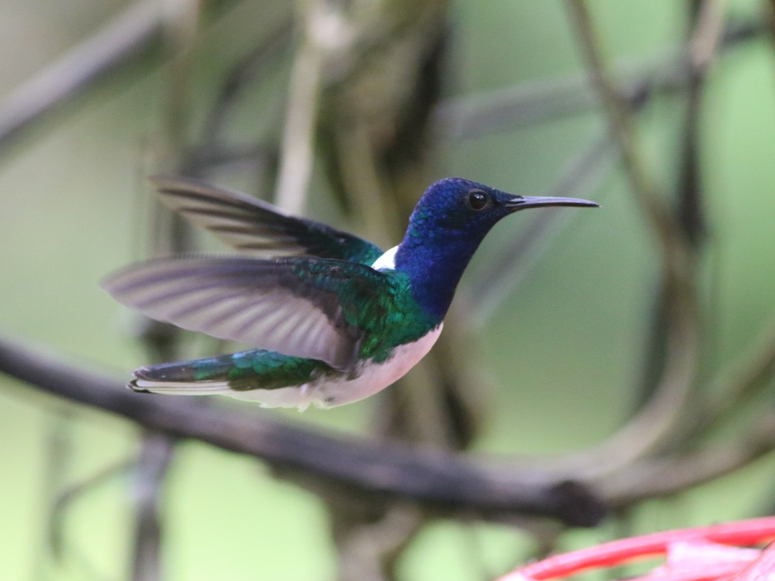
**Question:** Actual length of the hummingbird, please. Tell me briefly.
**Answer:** Estimated 10.3 cm.

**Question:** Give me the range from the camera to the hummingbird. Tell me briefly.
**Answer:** It's roughly 32.1 cm from the lens.

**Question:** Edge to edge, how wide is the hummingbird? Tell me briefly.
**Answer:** It's about 4.1 cm across.

